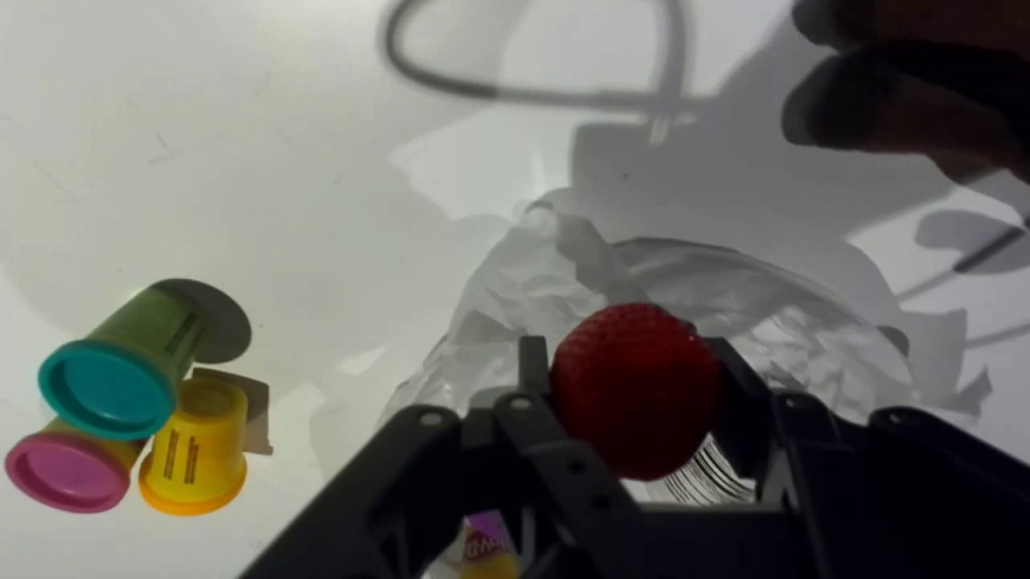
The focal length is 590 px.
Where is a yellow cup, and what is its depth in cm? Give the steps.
Location: (195, 463)
Endpoints: (173, 514), (234, 386)
Size in the image = sqrt((234 - 173)^2 + (514 - 386)^2) = 142 px
Actual size ≈ 6.8 cm
Distance from the camera = focal length * actual size / size in the image = 590 * 6.8 / 142 = 28.3 cm
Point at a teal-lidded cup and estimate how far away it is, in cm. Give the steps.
Location: (113, 375)
Endpoints: (102, 323), (168, 419)
Size in the image = sqrt((168 - 102)^2 + (419 - 323)^2) = 116 px
Actual size ≈ 4.9 cm
Distance from the camera = focal length * actual size / size in the image = 590 * 4.9 / 116 = 24.9 cm
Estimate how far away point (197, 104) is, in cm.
23.0
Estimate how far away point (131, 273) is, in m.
0.276
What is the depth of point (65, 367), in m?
0.242
